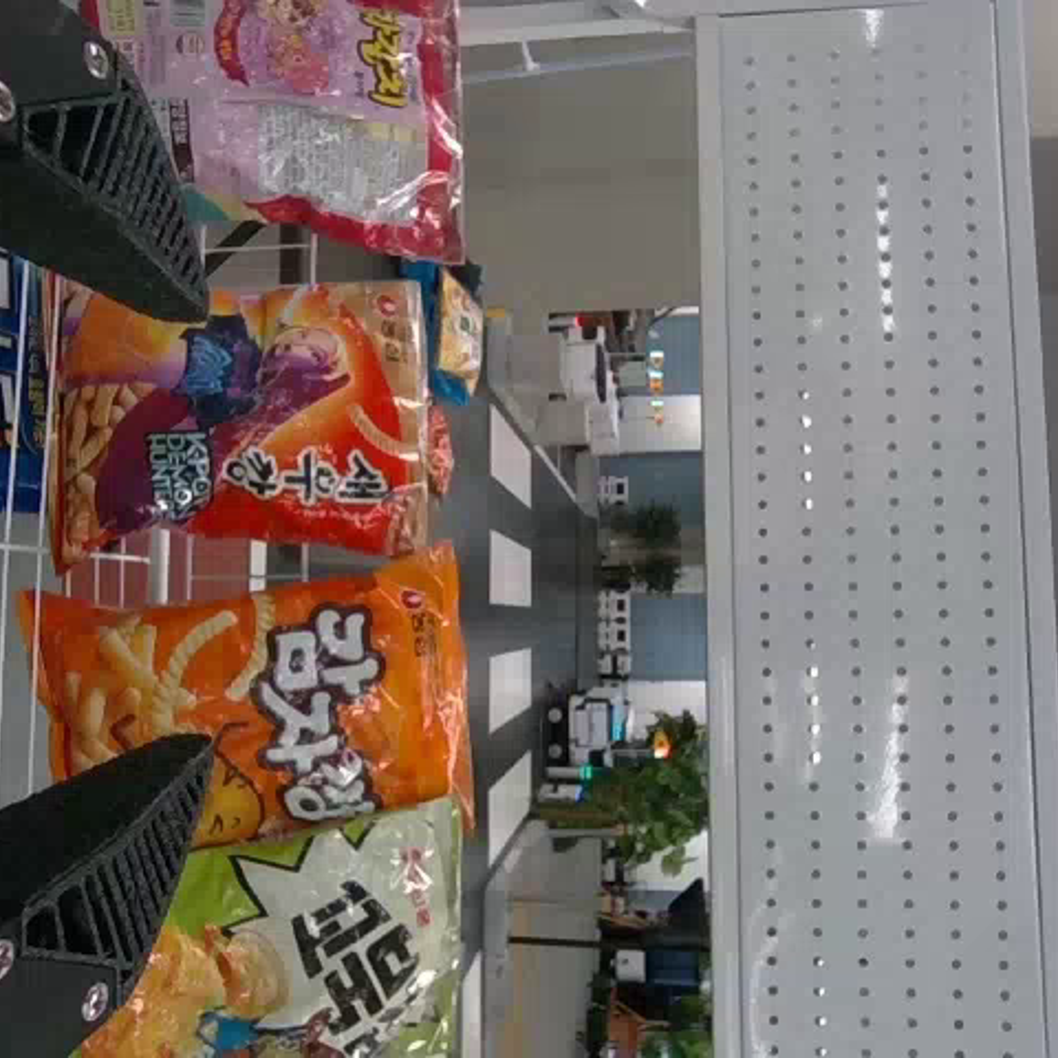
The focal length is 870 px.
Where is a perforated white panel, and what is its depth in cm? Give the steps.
Position in the image: (871, 530)
Edge pixels: (707, 533), (1051, 526)
Span in the image = sqrt((1051 - 707)**2 + (533 - 526)**2) = 344 px
Actual span ~ 18.7 cm
Depth = focal length * actual span / span in the image = 870 * 18.7 / 344 = 47.3 cm
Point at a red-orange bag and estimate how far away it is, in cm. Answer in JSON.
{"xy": [232, 419], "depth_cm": 44.8}
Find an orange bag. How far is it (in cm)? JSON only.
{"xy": [254, 684], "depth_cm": 44.7}
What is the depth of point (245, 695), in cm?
44.4
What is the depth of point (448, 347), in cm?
163.0
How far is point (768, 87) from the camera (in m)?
0.516
